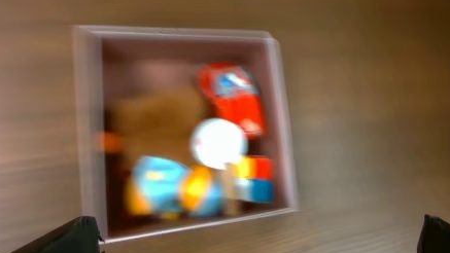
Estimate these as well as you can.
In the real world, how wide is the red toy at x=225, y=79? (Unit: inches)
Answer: Approximately 2.0 in
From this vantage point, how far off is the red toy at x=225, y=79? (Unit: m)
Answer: Approximately 0.387 m
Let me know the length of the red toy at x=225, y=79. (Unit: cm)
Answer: Approximately 10.3 cm
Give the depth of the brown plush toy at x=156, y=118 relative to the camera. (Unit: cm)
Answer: Approximately 36.6 cm
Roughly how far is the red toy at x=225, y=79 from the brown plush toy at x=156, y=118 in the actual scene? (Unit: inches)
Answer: Approximately 3.5 in
